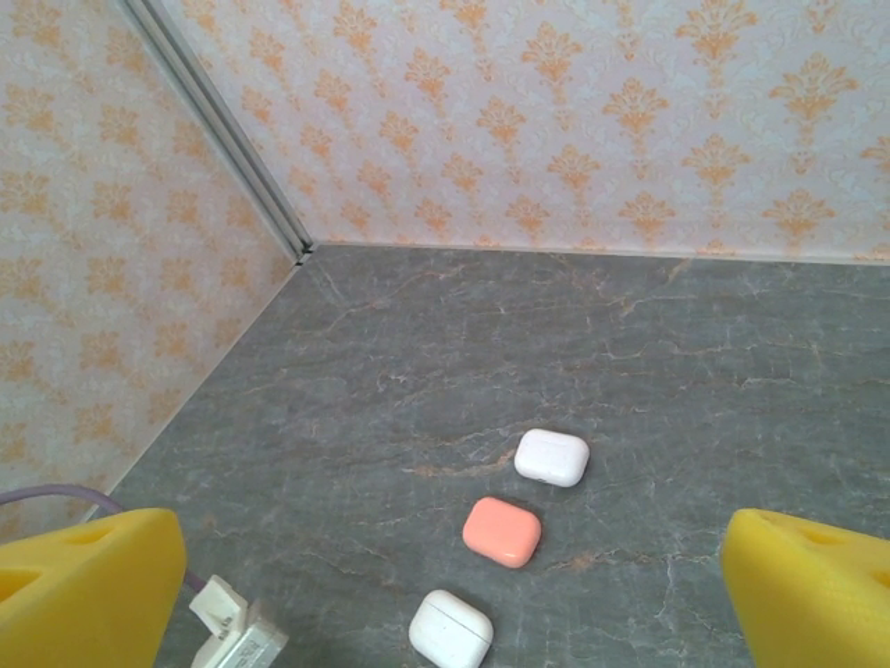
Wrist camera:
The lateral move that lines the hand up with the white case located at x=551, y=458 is 8.3 cm right.
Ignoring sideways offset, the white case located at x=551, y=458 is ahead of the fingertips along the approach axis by 29.0 cm.
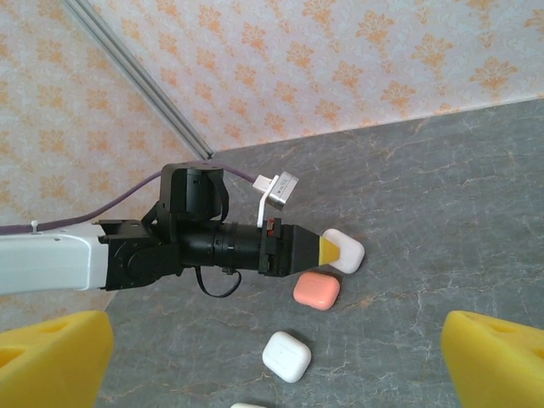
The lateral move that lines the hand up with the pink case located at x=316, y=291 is 5.1 cm right.
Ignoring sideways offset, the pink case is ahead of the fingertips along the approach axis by 25.8 cm.
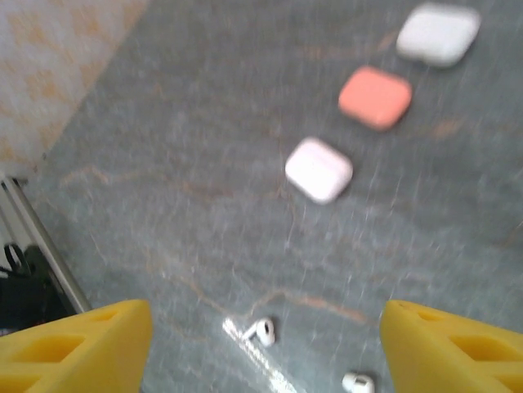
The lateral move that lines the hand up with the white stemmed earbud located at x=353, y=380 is 6.4 cm right.
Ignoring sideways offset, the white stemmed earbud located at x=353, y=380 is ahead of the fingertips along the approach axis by 7.8 cm.
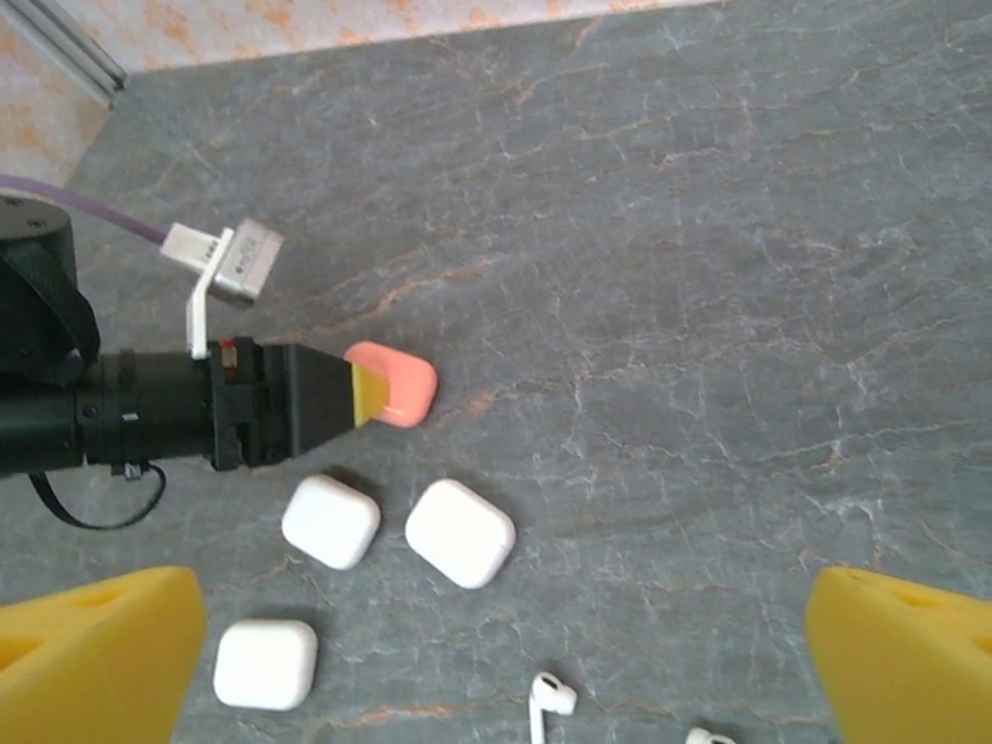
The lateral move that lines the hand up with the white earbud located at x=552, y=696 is 2.3 cm right.
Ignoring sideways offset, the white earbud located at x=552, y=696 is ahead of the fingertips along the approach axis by 11.9 cm.
